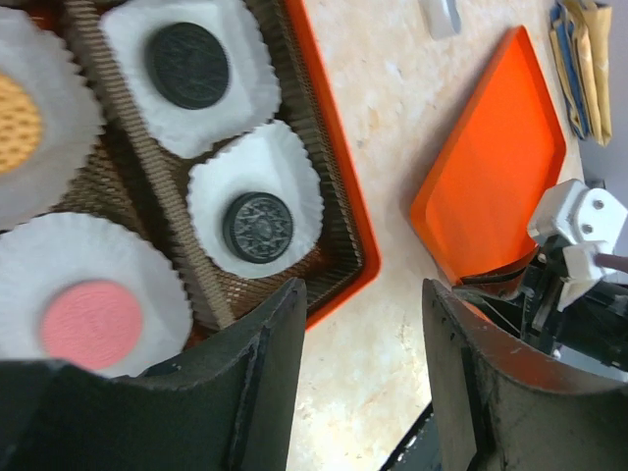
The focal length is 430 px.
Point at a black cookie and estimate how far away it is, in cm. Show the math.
Pixel: (186, 63)
Edges: (153, 83), (222, 49)
Size in pixels = sqrt((222 - 153)**2 + (83 - 49)**2) = 77 px
Actual size ~ 4.5 cm
Depth = focal length * actual size / size in pixels = 430 * 4.5 / 77 = 25.1 cm
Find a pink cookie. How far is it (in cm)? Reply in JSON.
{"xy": [91, 323], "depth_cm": 21.2}
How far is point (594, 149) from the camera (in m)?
0.735
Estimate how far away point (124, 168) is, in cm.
21.0
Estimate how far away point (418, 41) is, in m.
0.395
